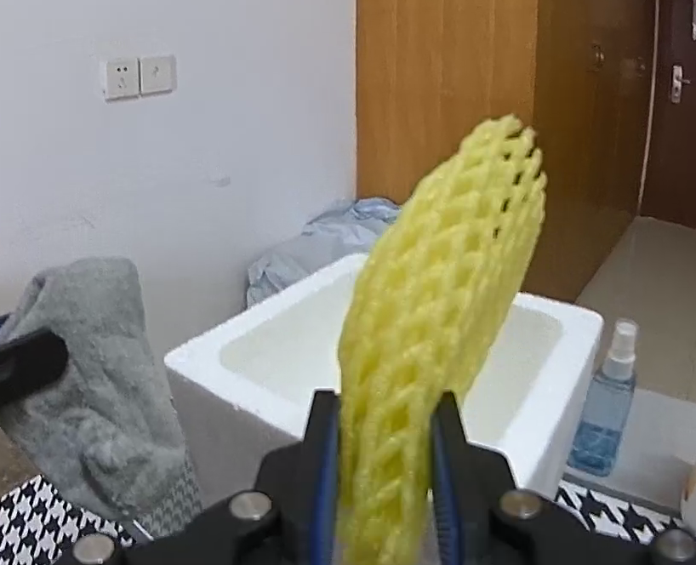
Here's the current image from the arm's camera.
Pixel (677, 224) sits 320.9 cm from the camera.
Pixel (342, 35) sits 146.3 cm from the camera.
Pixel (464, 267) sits 11.5 cm from the camera.
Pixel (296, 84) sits 138.1 cm from the camera.
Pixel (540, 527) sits 7.2 cm from the camera.
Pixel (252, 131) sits 131.6 cm from the camera.
